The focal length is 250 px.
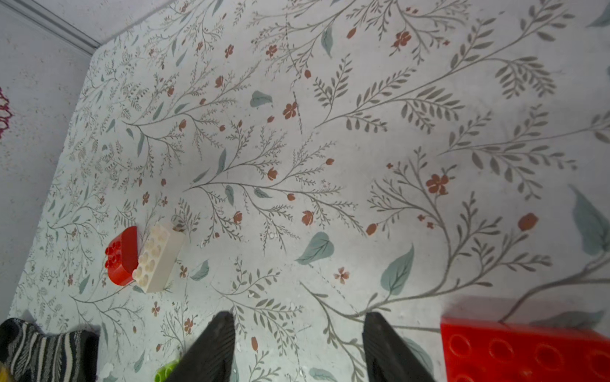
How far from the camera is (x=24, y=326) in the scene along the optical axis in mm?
418

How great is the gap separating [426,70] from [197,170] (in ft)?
0.824

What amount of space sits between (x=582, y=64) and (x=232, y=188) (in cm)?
26.7

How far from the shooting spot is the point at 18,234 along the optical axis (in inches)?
21.36

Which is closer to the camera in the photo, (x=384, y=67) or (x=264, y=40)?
(x=384, y=67)

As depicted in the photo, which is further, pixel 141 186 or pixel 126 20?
pixel 126 20

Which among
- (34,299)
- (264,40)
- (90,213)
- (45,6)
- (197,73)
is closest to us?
(264,40)

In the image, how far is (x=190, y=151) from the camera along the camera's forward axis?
30.7cm

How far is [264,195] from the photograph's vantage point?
0.234 m

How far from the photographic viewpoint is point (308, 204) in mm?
208

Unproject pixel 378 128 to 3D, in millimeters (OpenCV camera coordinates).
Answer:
(57, -45, 193)

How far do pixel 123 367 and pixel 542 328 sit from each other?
380 millimetres

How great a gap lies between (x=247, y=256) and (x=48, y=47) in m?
0.768

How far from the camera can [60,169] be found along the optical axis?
1.723 feet

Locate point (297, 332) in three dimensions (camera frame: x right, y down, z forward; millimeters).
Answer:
(-6, 100, 190)

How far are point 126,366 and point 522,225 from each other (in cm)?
39.1

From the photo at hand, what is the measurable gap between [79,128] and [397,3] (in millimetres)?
655

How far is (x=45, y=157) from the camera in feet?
1.879

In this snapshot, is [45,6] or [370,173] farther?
[45,6]

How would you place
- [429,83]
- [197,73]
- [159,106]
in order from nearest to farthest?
[429,83], [197,73], [159,106]

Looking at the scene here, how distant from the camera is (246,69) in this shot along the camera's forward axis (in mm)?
287

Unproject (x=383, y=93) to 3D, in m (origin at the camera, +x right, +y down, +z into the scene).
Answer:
(0.062, -0.072, 0.197)

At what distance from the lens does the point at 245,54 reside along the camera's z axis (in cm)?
29.4
